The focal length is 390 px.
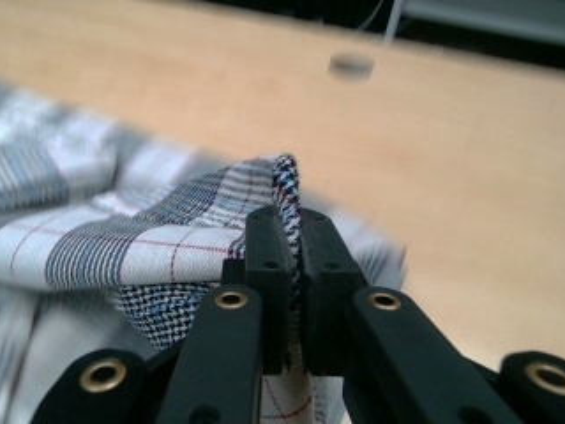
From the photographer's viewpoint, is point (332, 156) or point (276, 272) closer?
point (276, 272)

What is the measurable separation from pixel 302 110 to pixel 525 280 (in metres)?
0.225

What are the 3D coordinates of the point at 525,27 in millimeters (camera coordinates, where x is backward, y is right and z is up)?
(-1576, 948, 725)

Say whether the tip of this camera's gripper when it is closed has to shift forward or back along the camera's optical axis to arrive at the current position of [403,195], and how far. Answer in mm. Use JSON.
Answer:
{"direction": "forward", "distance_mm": 185}

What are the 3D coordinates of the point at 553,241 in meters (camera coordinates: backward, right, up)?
(-0.277, 0.185, -0.020)

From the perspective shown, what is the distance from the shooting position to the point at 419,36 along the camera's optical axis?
1941mm

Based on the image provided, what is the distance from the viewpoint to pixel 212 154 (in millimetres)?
311

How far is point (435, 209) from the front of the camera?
0.952 ft

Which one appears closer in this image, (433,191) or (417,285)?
(417,285)

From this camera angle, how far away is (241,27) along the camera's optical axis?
0.505 meters

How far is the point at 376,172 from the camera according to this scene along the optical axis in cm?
31.3

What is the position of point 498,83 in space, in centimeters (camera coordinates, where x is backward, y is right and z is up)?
(-43.4, 23.4, 13.9)

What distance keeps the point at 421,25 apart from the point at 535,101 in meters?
1.743

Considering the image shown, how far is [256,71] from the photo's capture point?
41.9 centimetres

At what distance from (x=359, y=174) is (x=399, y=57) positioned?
0.770 feet

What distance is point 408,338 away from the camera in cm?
6.0

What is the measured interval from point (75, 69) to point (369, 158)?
32.8cm

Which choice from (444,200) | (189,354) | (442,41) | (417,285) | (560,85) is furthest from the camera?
(442,41)

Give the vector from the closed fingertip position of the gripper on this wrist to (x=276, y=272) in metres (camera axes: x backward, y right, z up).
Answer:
(0.041, -0.001, -0.005)

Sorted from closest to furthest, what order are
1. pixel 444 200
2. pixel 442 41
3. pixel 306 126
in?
pixel 444 200 → pixel 306 126 → pixel 442 41

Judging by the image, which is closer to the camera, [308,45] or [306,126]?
[306,126]

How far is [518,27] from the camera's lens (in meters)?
1.585

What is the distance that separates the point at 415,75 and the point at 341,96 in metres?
0.105

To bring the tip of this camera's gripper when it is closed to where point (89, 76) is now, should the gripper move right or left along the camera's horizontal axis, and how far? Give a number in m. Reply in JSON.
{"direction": "left", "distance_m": 0.205}

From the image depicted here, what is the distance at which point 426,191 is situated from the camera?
0.303 meters

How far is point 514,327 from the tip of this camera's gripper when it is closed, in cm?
18.4

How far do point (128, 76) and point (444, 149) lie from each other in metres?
0.320
